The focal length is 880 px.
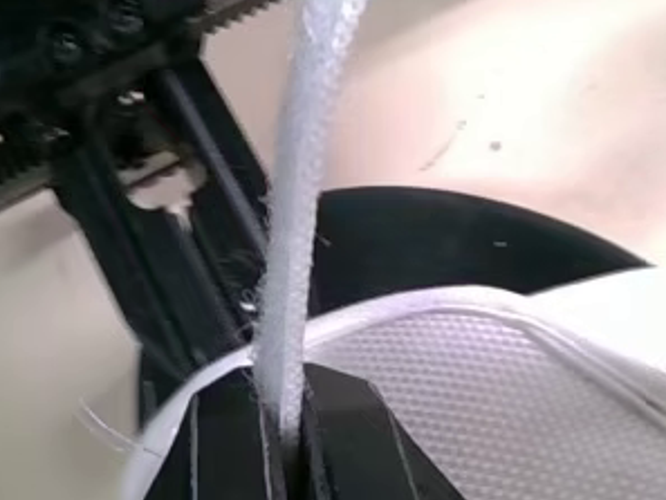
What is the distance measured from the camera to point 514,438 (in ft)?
0.36

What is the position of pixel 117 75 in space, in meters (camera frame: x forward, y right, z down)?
(0.128, -0.032, -0.026)

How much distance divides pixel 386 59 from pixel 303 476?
0.454 ft

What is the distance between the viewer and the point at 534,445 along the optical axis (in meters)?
0.11

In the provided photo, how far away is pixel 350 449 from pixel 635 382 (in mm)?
53

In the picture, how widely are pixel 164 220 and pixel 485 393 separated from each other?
5.2 cm

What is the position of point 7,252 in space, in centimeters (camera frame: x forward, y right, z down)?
(20.6, -7.9, 0.0)

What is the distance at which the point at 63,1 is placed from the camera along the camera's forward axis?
0.12m

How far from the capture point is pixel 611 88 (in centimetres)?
18.7

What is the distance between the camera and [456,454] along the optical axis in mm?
106

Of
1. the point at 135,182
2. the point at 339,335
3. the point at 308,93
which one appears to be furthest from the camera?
the point at 135,182

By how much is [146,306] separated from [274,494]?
6.2 cm

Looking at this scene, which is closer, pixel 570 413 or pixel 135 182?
pixel 570 413

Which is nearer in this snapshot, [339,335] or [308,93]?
[308,93]

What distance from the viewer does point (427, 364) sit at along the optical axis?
0.364 ft

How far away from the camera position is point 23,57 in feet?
0.40

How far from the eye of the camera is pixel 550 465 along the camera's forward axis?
10.8cm

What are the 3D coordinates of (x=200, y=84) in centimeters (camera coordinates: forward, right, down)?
(13.5, -2.0, -2.5)

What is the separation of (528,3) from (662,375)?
0.11 meters

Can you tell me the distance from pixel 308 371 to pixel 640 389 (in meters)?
0.05

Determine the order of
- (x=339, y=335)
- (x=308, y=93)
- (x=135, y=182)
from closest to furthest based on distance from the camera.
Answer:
(x=308, y=93)
(x=339, y=335)
(x=135, y=182)

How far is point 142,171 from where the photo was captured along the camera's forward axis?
144mm
